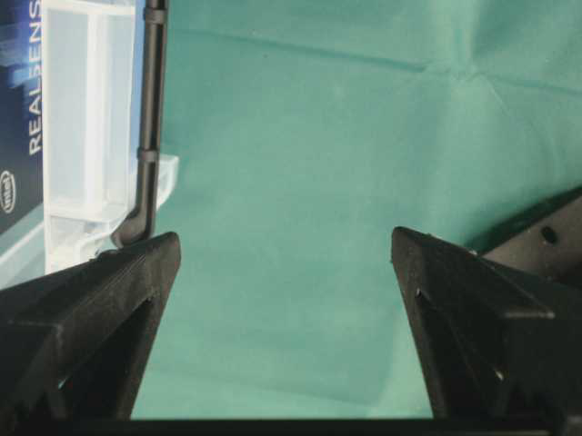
Estimate the camera's range to the point at (14, 99).
Answer: 26.4cm
Estimate the camera's range to the point at (546, 84).
Answer: 33.8cm
Estimate the camera's range to the point at (302, 150).
Answer: 36.5cm
